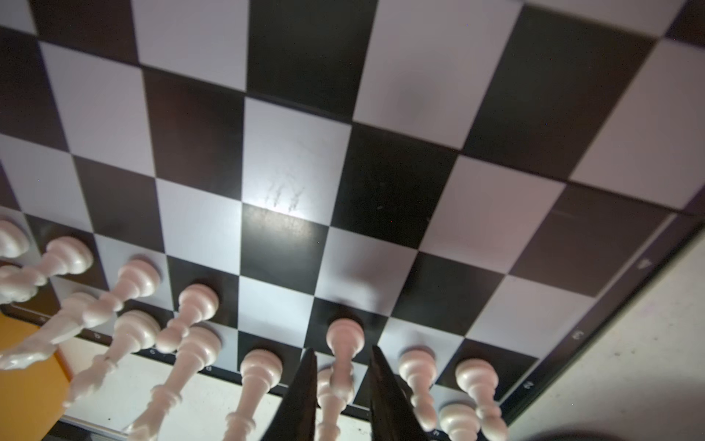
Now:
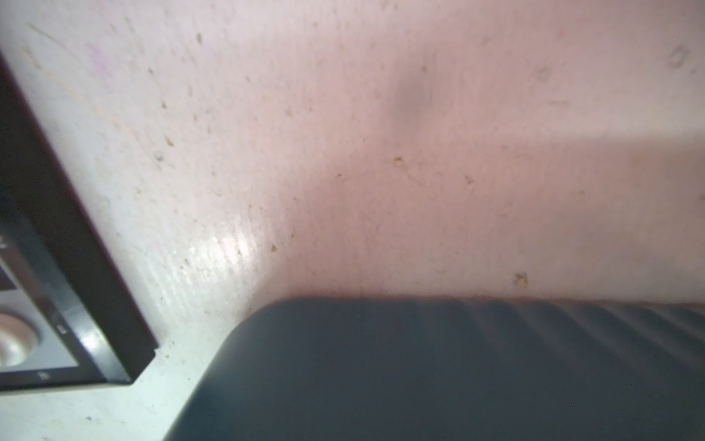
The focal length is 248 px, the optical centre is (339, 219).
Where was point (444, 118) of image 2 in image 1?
out of view
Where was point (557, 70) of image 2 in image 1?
out of view
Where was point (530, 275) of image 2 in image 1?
out of view
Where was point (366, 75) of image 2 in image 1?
out of view
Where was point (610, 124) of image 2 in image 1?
out of view
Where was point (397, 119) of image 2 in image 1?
out of view
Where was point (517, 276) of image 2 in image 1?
out of view
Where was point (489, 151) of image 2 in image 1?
out of view
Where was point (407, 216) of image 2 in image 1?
out of view
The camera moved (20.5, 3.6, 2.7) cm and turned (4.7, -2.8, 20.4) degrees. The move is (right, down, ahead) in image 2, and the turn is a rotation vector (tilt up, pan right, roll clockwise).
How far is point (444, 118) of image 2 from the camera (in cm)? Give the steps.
Match in image 1: out of view, so can't triangulate
Depth by eye: about 7.1 cm
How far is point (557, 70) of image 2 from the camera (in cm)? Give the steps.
Match in image 1: out of view, so can't triangulate
Depth by eye: about 6.6 cm
